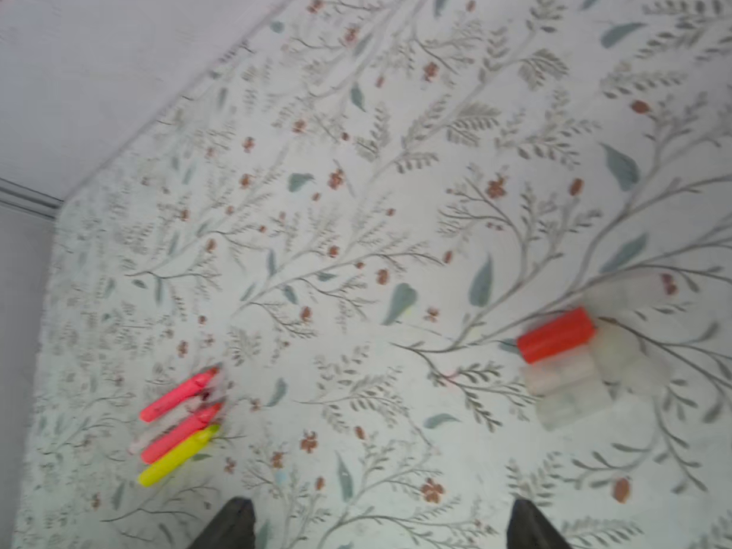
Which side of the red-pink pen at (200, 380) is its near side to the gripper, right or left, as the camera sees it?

Right.

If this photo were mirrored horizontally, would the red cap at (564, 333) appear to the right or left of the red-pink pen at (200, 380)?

Left.

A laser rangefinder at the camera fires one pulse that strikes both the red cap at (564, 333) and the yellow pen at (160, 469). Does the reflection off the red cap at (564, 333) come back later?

No.

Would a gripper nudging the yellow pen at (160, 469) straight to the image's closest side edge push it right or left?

Left.

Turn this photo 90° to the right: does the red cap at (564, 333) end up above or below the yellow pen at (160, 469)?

Below.

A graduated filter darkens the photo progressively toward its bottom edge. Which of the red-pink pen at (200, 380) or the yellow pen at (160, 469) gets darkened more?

The yellow pen.

